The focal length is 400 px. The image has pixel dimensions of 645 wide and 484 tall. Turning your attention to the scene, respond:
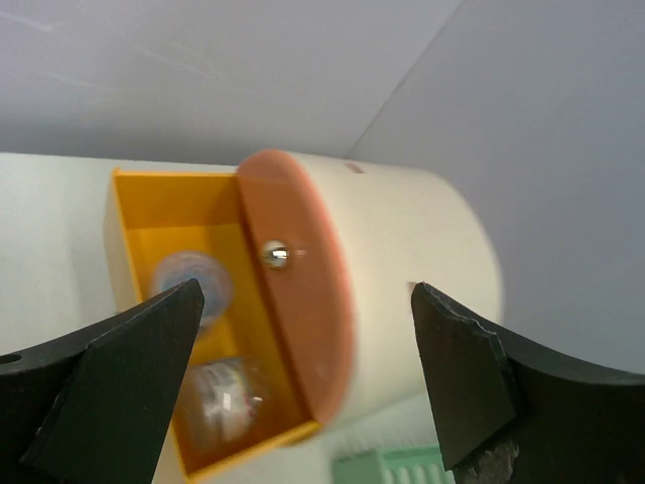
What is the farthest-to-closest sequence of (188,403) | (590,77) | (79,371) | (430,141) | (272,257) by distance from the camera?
(430,141), (590,77), (272,257), (188,403), (79,371)

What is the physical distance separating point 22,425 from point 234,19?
450 mm

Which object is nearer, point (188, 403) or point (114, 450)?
point (114, 450)

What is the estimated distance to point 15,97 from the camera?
16.01 inches

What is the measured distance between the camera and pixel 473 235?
32.2 centimetres

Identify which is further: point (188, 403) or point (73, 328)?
point (73, 328)

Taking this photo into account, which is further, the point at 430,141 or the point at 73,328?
the point at 430,141

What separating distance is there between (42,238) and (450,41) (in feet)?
1.818

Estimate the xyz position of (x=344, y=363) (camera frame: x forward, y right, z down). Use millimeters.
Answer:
(234, 13, 69)

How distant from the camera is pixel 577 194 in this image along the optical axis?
428 millimetres

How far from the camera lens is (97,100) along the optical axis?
441 millimetres

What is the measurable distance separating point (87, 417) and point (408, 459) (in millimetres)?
389

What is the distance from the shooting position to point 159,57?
1.393 ft

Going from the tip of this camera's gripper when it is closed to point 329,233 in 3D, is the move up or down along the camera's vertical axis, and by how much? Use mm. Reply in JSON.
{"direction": "up", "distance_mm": 25}

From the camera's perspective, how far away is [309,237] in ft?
0.853

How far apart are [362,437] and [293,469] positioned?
9.3 cm

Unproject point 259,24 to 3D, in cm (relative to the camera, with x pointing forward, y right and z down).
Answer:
(43.3, -7.0, -24.6)

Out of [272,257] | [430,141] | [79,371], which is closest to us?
[79,371]

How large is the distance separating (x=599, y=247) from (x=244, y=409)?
396 millimetres

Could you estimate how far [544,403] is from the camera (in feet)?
0.205

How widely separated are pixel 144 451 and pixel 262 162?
0.733 ft

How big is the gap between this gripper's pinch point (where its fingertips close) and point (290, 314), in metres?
0.135

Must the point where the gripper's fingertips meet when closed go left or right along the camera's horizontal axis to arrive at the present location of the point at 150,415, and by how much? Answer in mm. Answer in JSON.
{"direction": "left", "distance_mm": 41}

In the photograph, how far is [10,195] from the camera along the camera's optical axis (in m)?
0.411

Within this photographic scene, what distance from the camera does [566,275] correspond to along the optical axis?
0.445 meters

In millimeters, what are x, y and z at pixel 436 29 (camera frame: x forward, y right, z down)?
(523, 153, -292)

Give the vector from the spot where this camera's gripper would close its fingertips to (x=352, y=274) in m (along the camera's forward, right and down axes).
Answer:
(0.086, 0.024, -0.001)
